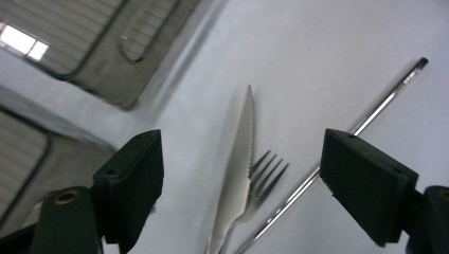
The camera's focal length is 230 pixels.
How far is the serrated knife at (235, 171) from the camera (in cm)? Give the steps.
Physical size ≈ 1.7 cm
Opposite edges: (227, 169), (248, 174)
Size in the image = √((248 − 227)² + (174 − 169)²) = 22 px
Distance = focal length × physical size ÷ size in the image = 230 × 1.7 ÷ 22 = 17.8 cm
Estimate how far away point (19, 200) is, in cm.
11.6
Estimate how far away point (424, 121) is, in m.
0.184
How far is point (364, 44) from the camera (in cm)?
19.9
